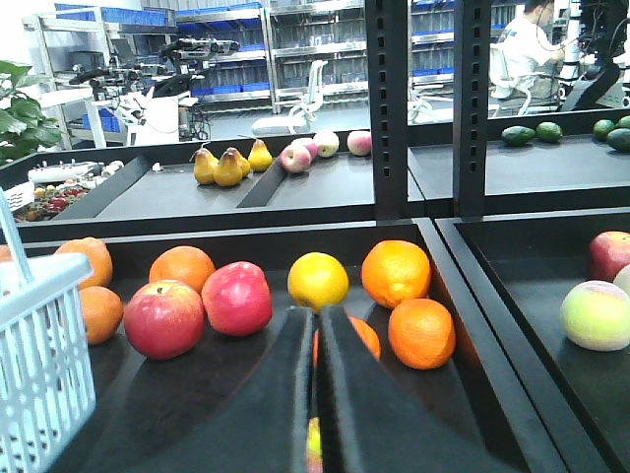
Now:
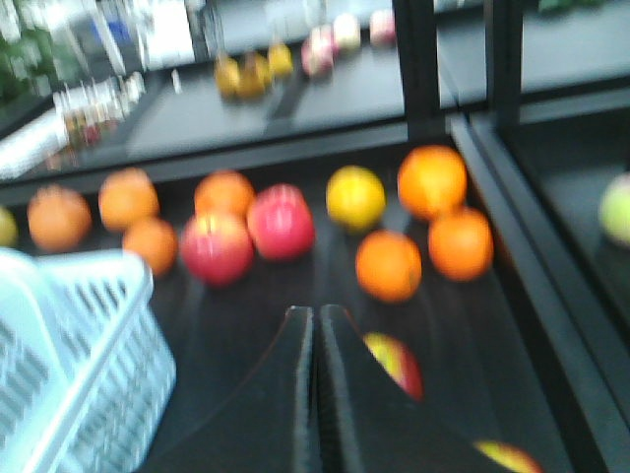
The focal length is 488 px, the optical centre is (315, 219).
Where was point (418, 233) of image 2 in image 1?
[379, 322]
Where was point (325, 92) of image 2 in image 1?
[300, 189]
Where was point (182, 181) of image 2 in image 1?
[141, 252]
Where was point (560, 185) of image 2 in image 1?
[521, 291]
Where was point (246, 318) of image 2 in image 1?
[184, 395]
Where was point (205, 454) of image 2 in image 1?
on the gripper
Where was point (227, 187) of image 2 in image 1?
[187, 255]
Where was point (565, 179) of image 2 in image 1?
[527, 284]
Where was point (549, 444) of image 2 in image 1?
out of view
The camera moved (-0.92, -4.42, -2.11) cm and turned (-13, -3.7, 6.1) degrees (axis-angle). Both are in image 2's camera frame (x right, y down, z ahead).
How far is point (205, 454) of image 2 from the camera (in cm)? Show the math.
Same point in image 1: it moves with the camera, so can't triangulate
Estimated depth ≈ 6.1 cm
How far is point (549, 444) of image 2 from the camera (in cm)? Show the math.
Same point in image 1: out of view, so can't triangulate
Estimated depth ≈ 40.6 cm
